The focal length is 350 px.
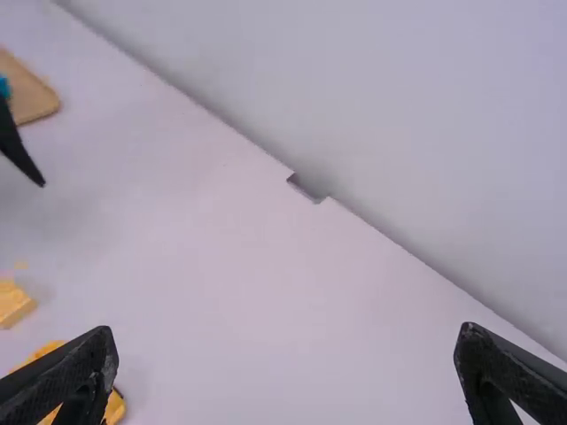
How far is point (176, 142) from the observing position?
21.28 inches

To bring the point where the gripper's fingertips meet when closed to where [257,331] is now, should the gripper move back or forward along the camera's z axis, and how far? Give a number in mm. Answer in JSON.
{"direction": "forward", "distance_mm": 287}

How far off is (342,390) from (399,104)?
33.9 centimetres

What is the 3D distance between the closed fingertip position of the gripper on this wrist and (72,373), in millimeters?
51

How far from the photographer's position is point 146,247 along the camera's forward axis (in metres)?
0.41

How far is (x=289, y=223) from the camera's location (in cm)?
49.3

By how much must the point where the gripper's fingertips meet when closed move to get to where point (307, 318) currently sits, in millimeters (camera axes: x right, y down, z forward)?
(26, 84, 312)

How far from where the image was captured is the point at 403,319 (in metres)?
0.44

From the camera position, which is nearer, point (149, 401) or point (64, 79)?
point (149, 401)

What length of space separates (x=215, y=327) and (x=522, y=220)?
379mm

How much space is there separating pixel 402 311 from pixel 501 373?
396mm

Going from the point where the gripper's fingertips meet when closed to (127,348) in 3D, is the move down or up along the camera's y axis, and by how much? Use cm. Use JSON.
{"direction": "down", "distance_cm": 9.5}

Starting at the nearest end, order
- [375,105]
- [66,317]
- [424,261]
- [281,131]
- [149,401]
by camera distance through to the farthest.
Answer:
[149,401], [66,317], [375,105], [424,261], [281,131]

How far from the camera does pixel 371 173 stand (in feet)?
1.66

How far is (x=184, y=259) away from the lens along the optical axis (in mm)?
415

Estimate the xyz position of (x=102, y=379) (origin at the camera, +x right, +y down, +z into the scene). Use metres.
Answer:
(-0.047, 0.042, 0.088)

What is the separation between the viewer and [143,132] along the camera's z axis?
53.6 centimetres

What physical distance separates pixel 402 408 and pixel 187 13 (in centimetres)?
63.1

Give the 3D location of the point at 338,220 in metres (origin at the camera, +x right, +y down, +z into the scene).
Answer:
(0.081, 0.005, 0.521)

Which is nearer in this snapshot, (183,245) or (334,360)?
(334,360)

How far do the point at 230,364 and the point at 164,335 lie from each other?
0.07m

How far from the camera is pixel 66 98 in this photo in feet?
1.77

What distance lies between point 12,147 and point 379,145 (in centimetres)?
40.6

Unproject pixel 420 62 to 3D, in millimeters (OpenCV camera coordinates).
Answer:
(154, -176, 393)

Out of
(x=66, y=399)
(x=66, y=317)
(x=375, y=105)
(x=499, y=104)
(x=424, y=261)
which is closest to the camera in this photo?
(x=66, y=399)

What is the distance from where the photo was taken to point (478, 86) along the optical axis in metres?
0.37

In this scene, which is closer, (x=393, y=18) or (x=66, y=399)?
(x=66, y=399)
